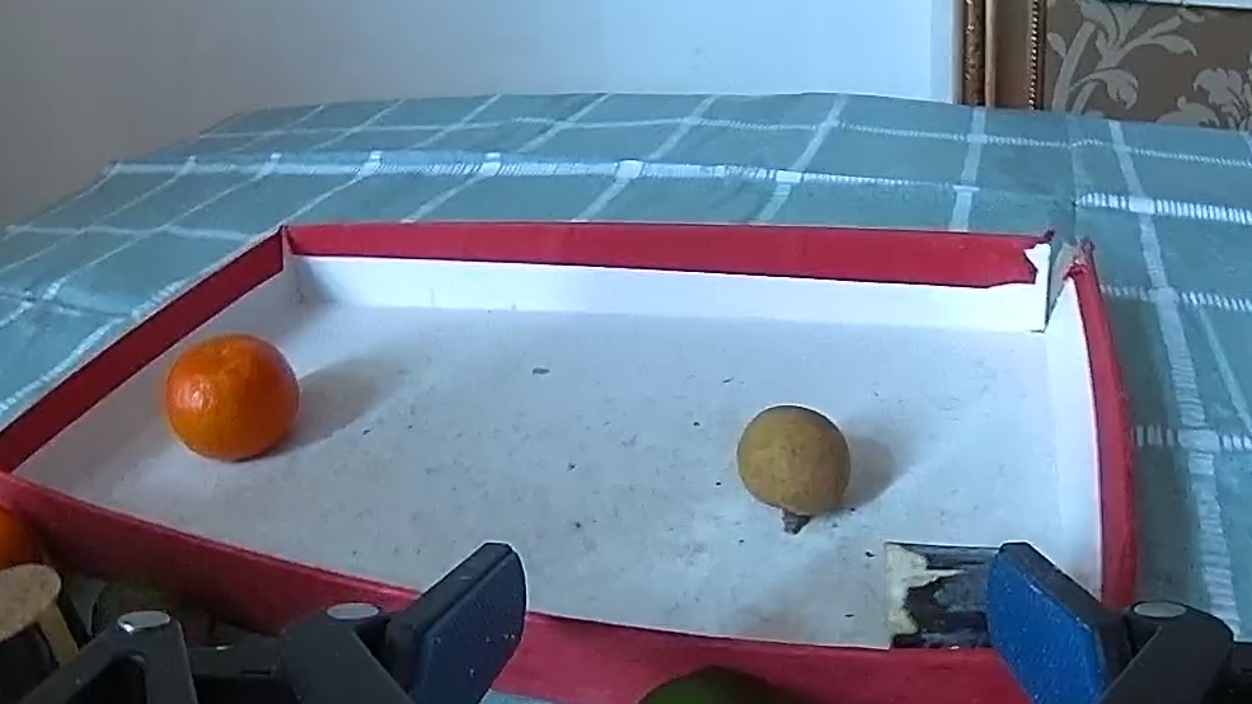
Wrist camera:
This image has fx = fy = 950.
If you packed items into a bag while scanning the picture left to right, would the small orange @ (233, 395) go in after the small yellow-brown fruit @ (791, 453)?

No

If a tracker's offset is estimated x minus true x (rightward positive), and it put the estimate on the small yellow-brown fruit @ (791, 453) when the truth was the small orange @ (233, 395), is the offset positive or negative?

Positive

